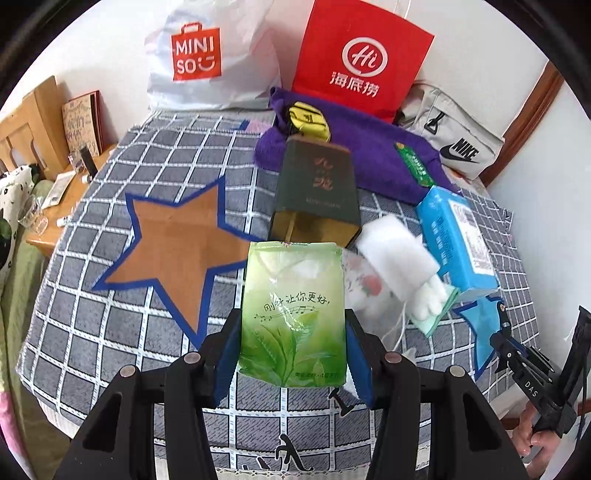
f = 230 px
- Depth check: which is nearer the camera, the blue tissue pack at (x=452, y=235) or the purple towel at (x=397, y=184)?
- Checking the blue tissue pack at (x=452, y=235) against the purple towel at (x=397, y=184), the one with less depth is the blue tissue pack.
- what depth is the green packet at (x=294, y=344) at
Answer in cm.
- In camera coordinates, the green packet at (x=294, y=344) has a depth of 9.7 centimeters.
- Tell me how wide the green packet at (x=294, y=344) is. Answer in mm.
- Edge to edge, the green packet at (x=294, y=344) spans 48 millimeters.
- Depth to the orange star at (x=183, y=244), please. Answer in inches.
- The camera is separated from the orange star at (x=183, y=244) by 8.2 inches.
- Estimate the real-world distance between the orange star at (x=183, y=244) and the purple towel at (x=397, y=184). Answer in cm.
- Measured point to point, the orange star at (x=183, y=244) and the purple towel at (x=397, y=184) are 27.9 centimeters apart.
